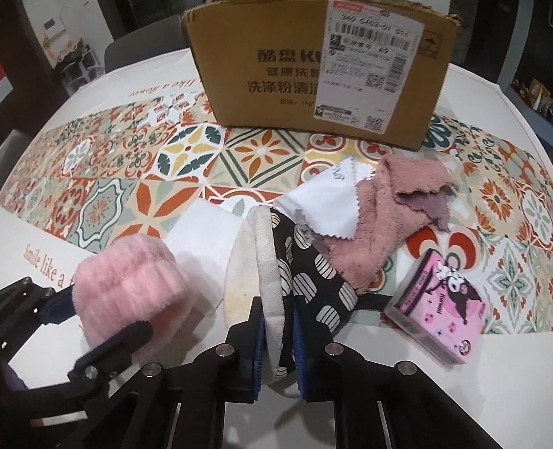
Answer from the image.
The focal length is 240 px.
Report the depth value at the point at (418, 347).
Around 13.3 cm.
how far away is the point at (83, 283) from the camera in this shot
Around 9.8 cm.
Which would the camera see as farther away: the point at (303, 363) or the point at (448, 235)?
The point at (448, 235).
Determine whether the point at (197, 259) is positioned at a distance of less than 40 cm from the camera.
Yes.
How much distance separates the camera from the point at (366, 149)?
Around 22.7 cm.
